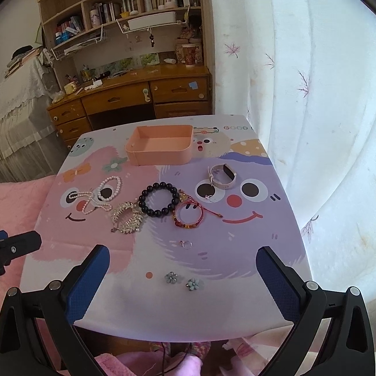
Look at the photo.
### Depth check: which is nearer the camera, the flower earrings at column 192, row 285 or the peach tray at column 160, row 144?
the flower earrings

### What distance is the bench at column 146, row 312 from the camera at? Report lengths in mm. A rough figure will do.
242mm

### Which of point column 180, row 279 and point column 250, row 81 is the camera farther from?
point column 250, row 81

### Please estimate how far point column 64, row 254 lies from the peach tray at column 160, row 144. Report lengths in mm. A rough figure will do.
402mm

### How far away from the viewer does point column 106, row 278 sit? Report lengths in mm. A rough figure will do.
282mm

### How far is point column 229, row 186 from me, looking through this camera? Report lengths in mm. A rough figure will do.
398mm

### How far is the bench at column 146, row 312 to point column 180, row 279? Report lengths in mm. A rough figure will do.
87mm

